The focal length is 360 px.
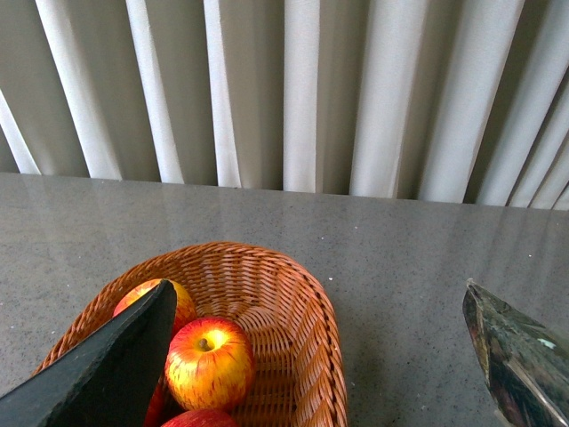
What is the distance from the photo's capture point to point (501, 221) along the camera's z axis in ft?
1.984

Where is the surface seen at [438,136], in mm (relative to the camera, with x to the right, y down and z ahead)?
(269, -142, 613)

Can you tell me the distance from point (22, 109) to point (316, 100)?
0.547 metres

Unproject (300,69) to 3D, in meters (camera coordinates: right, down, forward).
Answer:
(0.026, -0.230, 0.548)

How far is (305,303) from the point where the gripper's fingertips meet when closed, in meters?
0.255

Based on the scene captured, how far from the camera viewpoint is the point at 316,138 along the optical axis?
0.608 m

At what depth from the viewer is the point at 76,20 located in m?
0.552

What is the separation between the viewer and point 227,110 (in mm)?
587

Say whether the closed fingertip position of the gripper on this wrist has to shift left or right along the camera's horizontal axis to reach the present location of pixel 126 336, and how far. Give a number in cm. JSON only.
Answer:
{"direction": "left", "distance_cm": 4.2}

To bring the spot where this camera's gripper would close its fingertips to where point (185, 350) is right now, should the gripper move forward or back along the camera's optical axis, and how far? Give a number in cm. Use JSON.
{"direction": "forward", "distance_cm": 16.9}

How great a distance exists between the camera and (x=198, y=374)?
0.844ft

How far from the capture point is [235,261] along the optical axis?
0.408 m

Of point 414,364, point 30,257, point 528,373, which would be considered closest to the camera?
point 528,373

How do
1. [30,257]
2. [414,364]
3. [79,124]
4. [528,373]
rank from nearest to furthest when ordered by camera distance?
[528,373], [414,364], [30,257], [79,124]

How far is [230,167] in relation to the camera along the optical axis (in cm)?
66.2

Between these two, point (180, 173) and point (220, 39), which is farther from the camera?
point (180, 173)

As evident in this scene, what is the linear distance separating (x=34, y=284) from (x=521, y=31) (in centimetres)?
77.1

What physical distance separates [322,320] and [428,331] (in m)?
0.160

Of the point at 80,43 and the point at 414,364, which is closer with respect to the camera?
the point at 414,364

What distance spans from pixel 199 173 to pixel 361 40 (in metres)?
0.384

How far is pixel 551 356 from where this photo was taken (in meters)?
0.069

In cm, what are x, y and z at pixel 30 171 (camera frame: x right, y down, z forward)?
(-53.7, -9.9, 74.4)

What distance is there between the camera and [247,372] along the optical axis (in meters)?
0.273

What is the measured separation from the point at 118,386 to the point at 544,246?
64.1 cm

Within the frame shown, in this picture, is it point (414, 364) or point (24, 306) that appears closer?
point (414, 364)

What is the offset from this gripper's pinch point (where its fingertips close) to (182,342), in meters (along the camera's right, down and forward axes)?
(-0.089, 0.077, 0.176)

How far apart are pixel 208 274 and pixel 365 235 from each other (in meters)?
0.268
